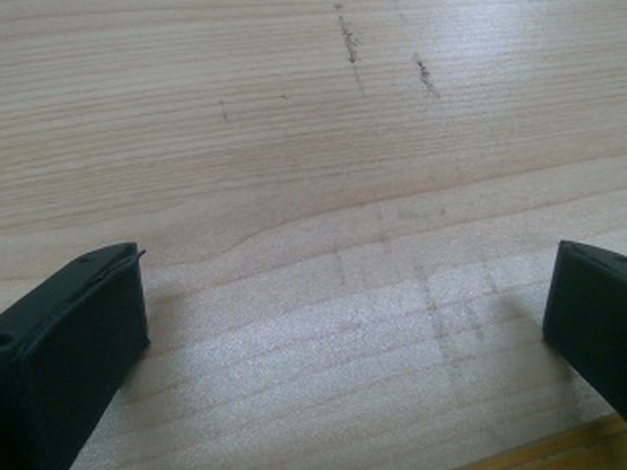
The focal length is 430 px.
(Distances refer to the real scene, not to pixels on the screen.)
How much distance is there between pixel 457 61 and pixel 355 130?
4.5 cm

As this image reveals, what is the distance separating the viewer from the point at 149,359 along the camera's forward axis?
94 mm

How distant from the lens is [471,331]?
98mm

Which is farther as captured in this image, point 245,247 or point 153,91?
point 153,91

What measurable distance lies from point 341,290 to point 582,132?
3.43 inches

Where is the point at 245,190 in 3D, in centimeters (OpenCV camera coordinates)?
(-1.8, -1.2, 11.4)

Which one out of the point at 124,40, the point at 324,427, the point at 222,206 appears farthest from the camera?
the point at 124,40

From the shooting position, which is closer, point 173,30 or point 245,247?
point 245,247

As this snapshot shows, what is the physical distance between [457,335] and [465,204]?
0.117 feet

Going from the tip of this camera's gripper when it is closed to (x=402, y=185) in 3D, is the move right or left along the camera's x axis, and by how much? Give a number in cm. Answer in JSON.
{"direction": "right", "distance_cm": 1.8}

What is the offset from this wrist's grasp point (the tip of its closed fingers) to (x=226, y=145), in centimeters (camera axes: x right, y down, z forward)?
(-3.1, -3.3, 0.7)

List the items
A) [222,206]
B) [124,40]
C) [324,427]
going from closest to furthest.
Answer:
[324,427], [222,206], [124,40]

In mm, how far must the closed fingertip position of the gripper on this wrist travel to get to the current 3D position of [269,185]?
28

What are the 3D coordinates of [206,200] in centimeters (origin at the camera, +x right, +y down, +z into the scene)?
(-2.9, -0.9, 11.3)

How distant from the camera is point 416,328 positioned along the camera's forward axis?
0.323ft

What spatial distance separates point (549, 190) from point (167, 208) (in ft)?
0.337

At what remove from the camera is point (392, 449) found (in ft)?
0.286

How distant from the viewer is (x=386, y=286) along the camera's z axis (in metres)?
0.103

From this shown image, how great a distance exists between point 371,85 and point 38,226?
0.338 ft

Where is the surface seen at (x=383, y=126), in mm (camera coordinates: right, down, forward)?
(20, -32, 125)

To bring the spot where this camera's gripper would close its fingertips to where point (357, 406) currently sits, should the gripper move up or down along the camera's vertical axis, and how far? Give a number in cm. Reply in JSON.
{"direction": "down", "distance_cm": 2.9}

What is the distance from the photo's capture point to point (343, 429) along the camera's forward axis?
8.8cm

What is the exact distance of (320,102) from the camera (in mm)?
129

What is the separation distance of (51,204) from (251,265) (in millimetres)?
58

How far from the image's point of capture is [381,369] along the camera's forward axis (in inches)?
3.71

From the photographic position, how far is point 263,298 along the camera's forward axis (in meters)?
0.101

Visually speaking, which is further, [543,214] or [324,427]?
[543,214]
